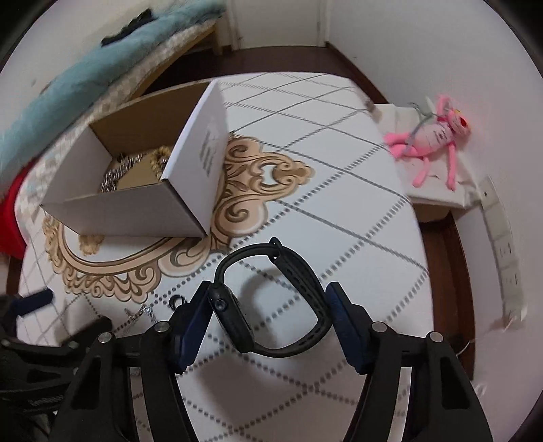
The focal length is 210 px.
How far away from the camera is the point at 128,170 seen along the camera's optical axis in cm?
19.8

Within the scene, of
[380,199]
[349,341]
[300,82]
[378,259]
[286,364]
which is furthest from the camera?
[300,82]

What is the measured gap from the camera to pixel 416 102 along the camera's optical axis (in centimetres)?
58.7

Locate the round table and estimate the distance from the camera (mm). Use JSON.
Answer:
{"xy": [339, 170], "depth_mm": 176}

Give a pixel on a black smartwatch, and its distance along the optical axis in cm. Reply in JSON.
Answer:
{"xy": [272, 306], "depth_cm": 13.3}

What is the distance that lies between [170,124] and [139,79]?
0.613 meters

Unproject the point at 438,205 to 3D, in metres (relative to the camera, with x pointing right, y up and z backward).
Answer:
(0.493, 0.076, -0.460)

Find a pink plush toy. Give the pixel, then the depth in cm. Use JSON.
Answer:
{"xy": [434, 143], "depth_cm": 44.4}

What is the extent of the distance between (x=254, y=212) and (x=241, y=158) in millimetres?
63

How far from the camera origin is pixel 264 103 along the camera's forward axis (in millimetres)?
232

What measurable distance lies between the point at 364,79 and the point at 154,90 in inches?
61.03

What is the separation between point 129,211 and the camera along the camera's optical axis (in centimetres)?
12.0

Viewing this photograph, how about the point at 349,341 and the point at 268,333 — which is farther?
the point at 268,333

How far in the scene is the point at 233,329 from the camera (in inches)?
3.44

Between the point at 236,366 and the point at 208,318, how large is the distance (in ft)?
0.172

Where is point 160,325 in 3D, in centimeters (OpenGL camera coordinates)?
(-4.3, -3.7, -6.9)

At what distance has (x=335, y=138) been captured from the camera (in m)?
0.195

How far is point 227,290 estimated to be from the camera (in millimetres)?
97

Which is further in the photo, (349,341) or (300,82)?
(300,82)

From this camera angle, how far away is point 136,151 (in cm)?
20.7
